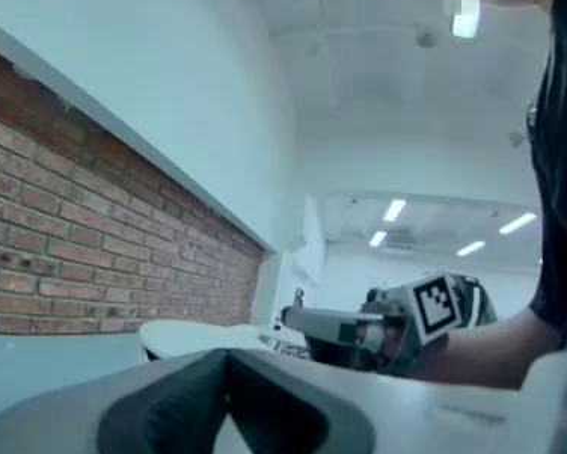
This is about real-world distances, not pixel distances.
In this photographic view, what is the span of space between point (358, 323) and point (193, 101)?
0.917 metres

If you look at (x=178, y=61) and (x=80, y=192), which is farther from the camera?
(x=178, y=61)

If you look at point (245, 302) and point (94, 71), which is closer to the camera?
point (94, 71)

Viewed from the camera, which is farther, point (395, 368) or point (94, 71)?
point (94, 71)

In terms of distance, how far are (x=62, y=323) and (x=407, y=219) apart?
5989mm

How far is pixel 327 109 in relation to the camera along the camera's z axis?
8.115 feet

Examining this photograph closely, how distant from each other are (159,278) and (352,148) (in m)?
2.171

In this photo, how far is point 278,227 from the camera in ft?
6.591

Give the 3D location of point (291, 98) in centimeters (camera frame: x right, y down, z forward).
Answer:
(14.4, -136.6, 233.3)

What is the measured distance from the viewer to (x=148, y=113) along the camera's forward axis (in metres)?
0.572

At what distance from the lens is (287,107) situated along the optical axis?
2149 mm

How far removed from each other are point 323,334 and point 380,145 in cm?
242.6

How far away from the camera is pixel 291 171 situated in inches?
92.01

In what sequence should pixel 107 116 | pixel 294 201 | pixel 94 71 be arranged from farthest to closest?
1. pixel 294 201
2. pixel 107 116
3. pixel 94 71

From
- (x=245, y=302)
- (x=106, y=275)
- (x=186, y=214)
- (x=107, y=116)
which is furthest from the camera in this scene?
(x=245, y=302)

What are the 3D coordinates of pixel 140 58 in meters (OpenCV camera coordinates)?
(-0.391, -0.532, 0.509)

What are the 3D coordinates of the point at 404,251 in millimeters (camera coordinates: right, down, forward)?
(3417, 634, 6393)

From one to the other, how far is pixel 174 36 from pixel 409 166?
217.4 centimetres

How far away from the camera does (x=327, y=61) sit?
1.872m

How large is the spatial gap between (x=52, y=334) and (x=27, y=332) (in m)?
0.074

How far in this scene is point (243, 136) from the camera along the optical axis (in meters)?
1.244

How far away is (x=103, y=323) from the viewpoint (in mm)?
556

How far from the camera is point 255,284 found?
197.5 centimetres
